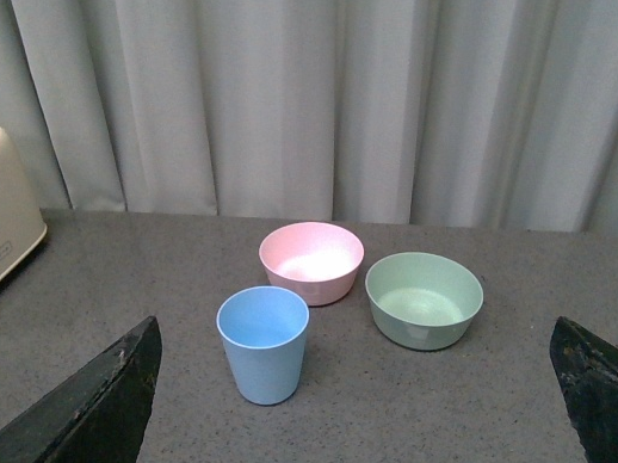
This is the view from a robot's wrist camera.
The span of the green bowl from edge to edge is 0.116 meters.
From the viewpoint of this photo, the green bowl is 0.539 meters away.
